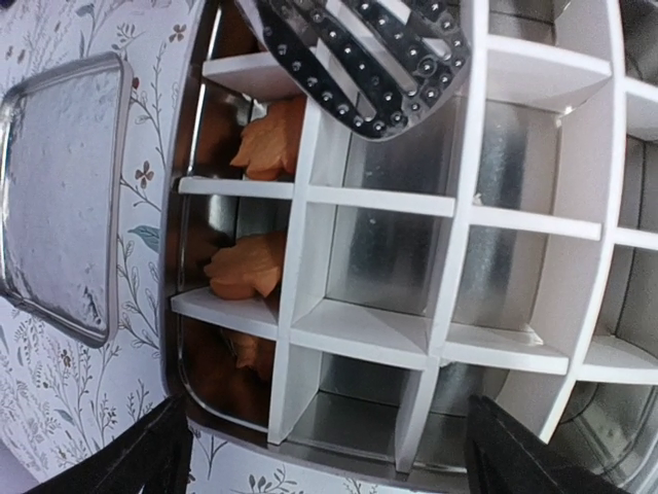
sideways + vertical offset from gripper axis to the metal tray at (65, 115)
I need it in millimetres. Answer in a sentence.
Getting the TCP in line with the metal tray at (65, 115) takes 181 millimetres left and 86 millimetres up.

